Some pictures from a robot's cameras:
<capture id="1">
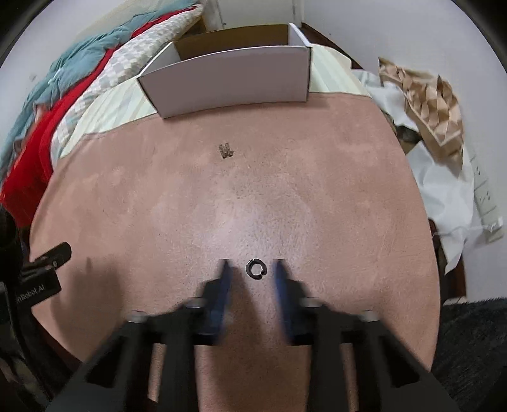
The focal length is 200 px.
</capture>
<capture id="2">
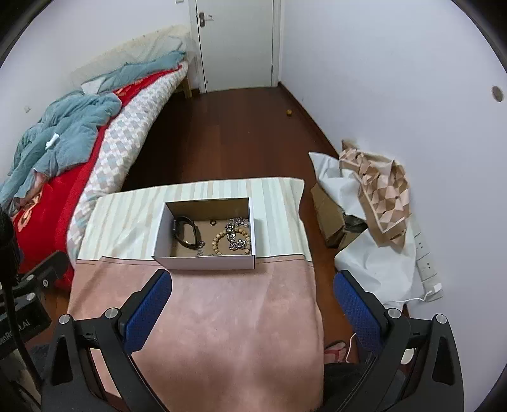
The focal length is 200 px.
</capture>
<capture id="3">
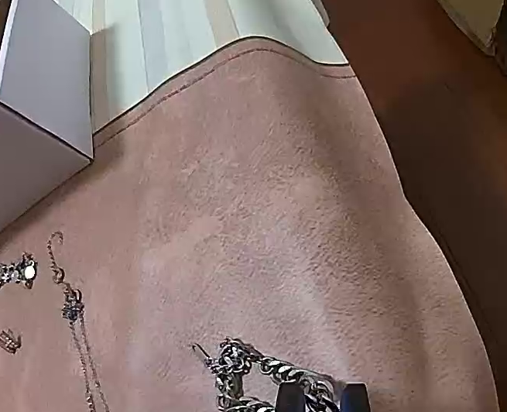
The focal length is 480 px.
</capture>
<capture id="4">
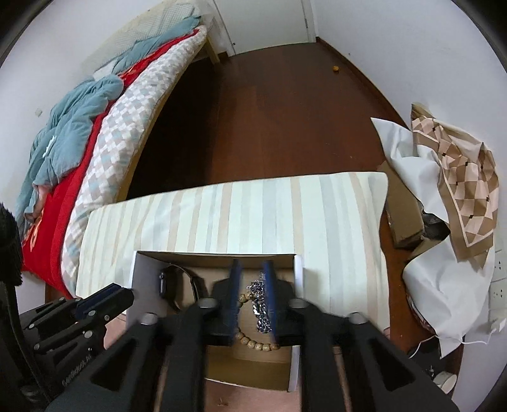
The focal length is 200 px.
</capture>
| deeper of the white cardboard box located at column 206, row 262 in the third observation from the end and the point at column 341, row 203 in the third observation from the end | The point at column 341, row 203 in the third observation from the end |
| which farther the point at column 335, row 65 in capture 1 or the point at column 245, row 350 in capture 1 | The point at column 335, row 65 in capture 1 |
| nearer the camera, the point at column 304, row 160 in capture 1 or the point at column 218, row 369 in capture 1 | The point at column 218, row 369 in capture 1 |
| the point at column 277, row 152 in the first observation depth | 0.165 meters |
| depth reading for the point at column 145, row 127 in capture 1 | 0.209 meters |
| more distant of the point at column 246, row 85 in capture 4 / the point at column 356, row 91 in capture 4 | The point at column 246, row 85 in capture 4 |
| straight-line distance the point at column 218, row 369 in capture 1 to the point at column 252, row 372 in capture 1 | 0.024 meters |
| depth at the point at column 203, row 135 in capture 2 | 1.394 meters |
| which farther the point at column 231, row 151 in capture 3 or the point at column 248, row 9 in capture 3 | The point at column 248, row 9 in capture 3 |
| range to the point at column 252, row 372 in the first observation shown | 0.104 meters |
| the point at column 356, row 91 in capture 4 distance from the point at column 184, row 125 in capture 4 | 1.145 meters |
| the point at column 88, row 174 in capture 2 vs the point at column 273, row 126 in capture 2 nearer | The point at column 88, row 174 in capture 2 |
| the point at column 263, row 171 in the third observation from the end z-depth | 1.158 meters |
